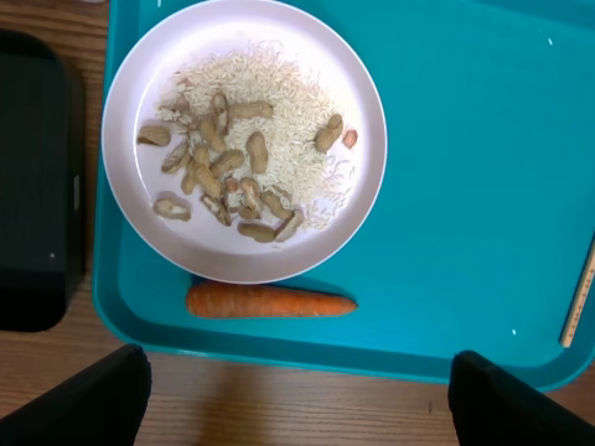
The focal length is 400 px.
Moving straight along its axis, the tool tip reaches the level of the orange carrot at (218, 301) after 16.2 cm.
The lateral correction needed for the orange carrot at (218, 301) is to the left.
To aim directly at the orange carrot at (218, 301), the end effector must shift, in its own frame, down.
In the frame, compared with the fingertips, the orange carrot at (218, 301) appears higher.
